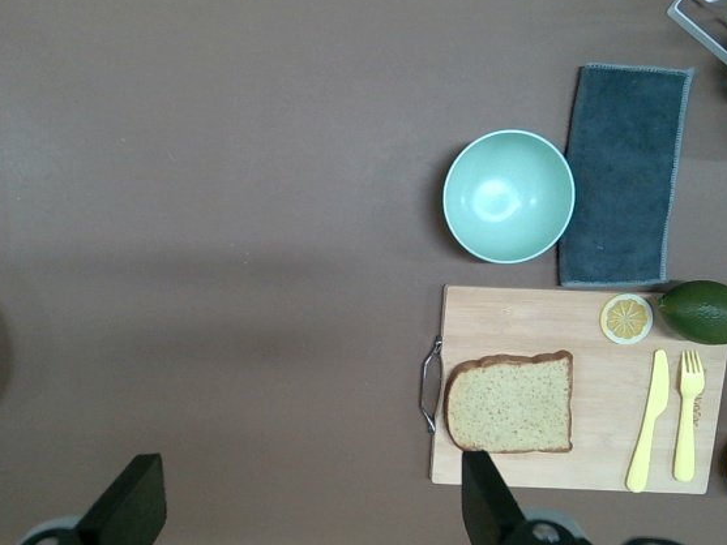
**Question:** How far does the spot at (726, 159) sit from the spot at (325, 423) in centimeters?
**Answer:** 53.8

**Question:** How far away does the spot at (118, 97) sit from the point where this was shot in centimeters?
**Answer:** 53.4

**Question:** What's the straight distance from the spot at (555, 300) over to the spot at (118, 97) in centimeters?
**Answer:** 52.8

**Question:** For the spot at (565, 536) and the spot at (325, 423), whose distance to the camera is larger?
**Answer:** spot at (325, 423)

